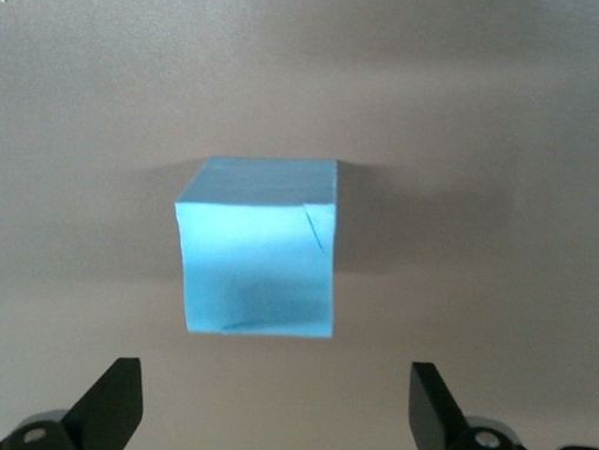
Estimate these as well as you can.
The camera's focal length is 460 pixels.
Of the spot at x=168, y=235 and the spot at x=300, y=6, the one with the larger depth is the spot at x=168, y=235.
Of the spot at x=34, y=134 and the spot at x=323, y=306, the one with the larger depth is the spot at x=34, y=134.
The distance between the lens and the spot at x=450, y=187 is 0.215 m.
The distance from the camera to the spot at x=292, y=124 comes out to 0.207 m.
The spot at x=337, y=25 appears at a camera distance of 0.189 m.
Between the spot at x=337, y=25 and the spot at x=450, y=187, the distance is 0.090 m.
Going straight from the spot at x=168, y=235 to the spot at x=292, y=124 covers 0.086 m.
